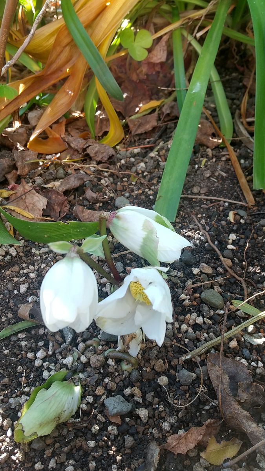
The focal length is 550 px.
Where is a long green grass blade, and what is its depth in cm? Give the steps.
Location: (217, 94)
Endpoints: (185, 30), (232, 137)
Span in pixels = √((232 - 185)² + (137 - 30)²) = 117 px
Actual span ≈ 11.7 cm
Depth = focal length × actual span / span in pixels = 550 × 11.7 / 117 = 55.0 cm
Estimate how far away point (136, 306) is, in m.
0.32
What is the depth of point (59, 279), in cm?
28.8
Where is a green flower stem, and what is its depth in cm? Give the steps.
Location: (107, 247)
Endpoints: (100, 214), (118, 282)
Span in pixels = √((118 - 100)² + (282 - 214)²) = 70 px
Actual span ≈ 4.2 cm
Depth = focal length × actual span / span in pixels = 550 × 4.2 / 70 = 33.0 cm
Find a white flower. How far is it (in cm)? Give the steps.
Location: (147, 234)
Endpoints: (110, 214), (180, 252)
Span in pixels = √((180 - 110)² + (252 - 214)²) = 80 px
Actual span ≈ 4.5 cm
Depth = focal length × actual span / span in pixels = 550 × 4.5 / 80 = 30.9 cm
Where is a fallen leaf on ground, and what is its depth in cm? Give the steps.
Location: (192, 437)
Endpoints: (162, 449), (220, 424)
Span in pixels = √((220 - 162)² + (449 - 424)²) = 63 px
Actual span ≈ 3.8 cm
Depth = focal length × actual span / span in pixels = 550 × 3.8 / 63 = 33.2 cm
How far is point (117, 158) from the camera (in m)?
0.52
